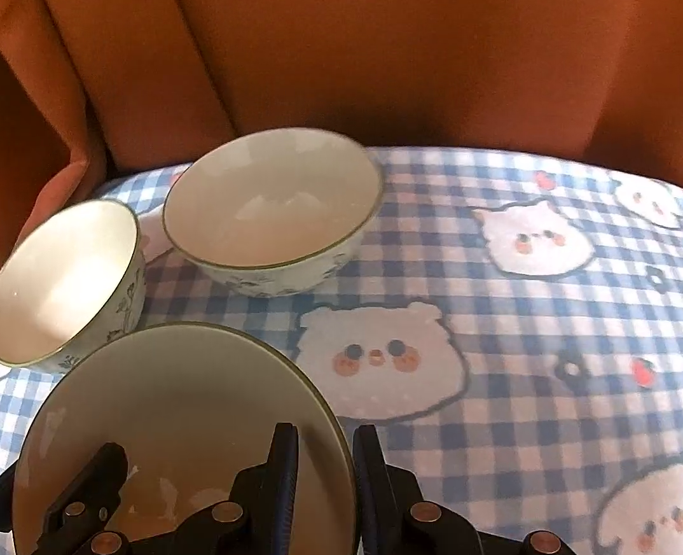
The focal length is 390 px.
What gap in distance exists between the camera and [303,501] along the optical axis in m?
0.104

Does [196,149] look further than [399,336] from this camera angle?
Yes

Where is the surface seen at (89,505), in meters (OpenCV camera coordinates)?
(-0.078, 0.067, 0.087)

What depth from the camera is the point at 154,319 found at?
0.248 meters

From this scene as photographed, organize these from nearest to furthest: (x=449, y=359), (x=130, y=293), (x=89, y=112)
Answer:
(x=130, y=293), (x=449, y=359), (x=89, y=112)

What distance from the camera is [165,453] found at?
12.6cm

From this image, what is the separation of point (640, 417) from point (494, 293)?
0.436ft

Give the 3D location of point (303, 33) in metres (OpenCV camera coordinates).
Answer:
(-0.026, -0.190, 0.260)

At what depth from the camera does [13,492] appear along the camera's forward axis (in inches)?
3.39

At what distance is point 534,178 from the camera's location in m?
0.324

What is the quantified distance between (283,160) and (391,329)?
13.1 cm

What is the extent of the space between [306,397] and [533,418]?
0.155 meters

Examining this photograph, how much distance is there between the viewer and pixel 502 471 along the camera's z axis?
6.97 inches

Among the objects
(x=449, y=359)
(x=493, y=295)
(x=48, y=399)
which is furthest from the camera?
(x=493, y=295)

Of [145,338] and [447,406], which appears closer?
[145,338]

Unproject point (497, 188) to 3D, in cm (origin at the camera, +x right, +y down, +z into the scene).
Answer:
(13.5, -8.1, 31.7)

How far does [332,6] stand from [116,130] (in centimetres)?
21.6

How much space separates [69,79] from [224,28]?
0.428ft

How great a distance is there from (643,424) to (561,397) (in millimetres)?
68

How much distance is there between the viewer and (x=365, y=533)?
7.3cm

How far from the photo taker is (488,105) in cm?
31.1

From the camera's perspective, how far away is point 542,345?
8.77 inches

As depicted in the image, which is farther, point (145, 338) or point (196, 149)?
point (196, 149)
